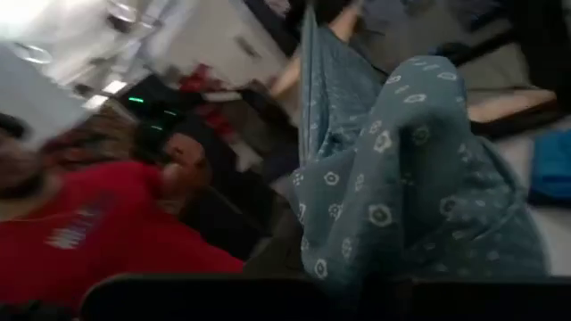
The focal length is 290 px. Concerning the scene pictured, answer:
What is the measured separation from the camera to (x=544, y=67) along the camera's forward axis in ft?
2.067

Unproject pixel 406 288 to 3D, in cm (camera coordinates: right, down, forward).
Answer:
(1.7, 1.8, 4.1)

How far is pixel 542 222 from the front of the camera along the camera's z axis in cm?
54.1

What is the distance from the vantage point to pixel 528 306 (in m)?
0.035

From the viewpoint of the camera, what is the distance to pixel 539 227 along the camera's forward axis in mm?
539

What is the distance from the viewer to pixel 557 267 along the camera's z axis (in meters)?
0.482

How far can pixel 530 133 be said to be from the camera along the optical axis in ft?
2.238

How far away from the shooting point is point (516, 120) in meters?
0.729

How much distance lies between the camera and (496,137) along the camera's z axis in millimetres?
741

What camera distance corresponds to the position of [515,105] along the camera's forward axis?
76.7cm
